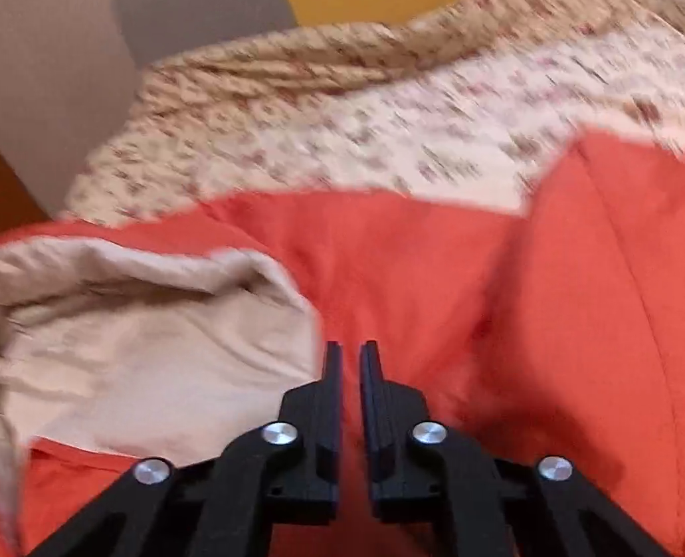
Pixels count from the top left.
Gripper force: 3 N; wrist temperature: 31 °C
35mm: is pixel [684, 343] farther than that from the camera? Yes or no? yes
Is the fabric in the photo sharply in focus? No, the fabric looks soft and somewhat blurry.
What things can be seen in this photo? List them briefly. Red and cream fabric, patterned bedding, black gripper jaws
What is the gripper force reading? 3 N
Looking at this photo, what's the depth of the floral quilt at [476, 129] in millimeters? approximately 256mm
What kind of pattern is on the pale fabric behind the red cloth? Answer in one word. Floral
